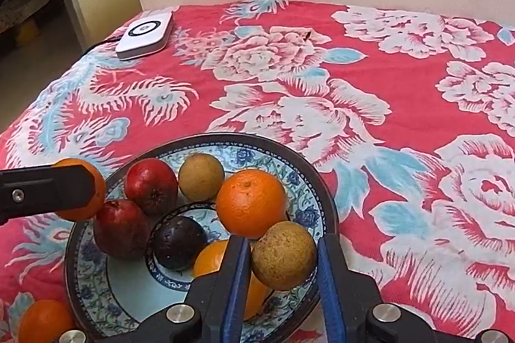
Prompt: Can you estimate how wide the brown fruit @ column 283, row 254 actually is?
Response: ~0.020 m

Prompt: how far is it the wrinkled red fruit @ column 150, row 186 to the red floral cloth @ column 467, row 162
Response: ~0.189 m

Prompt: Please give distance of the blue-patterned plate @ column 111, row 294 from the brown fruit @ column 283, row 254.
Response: ~0.108 m

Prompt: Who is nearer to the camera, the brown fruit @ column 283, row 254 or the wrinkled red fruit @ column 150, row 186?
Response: the brown fruit

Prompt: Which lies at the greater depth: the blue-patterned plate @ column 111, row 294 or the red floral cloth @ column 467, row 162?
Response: the red floral cloth

